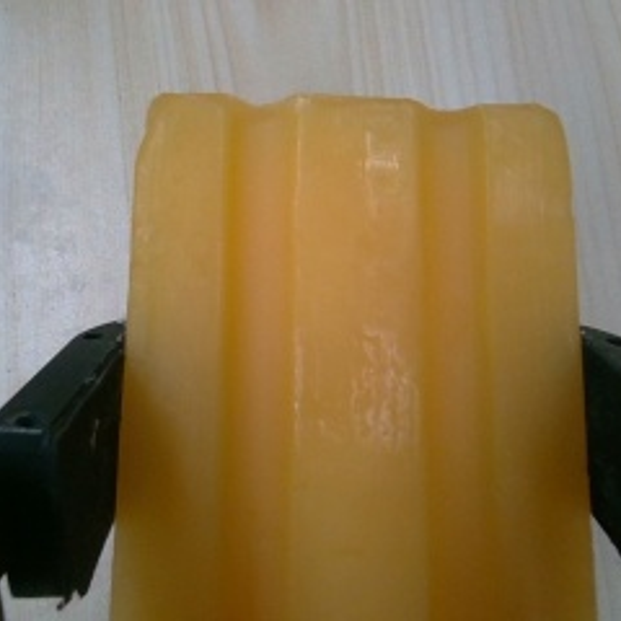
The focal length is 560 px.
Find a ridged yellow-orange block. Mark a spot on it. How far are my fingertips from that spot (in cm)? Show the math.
Where the fingertips would meet: pixel (333, 342), depth ≈ 11.2 cm
Ridged yellow-orange block: pixel (353, 474), depth ≈ 7.5 cm
Forward = object depth − fingertip depth = 7.5 − 11.2 = -3.7 cm
Right of the fingertips ≈ 0.0 cm
Down from the fingertips ≈ 1.5 cm
Straight-line distance = √(forward² + right² + down²) = √((-3.7)² + 0.0² + 1.5²) = 4.0 cm
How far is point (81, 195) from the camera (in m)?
0.18
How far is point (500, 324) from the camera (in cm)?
7.8
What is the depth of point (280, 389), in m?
0.08
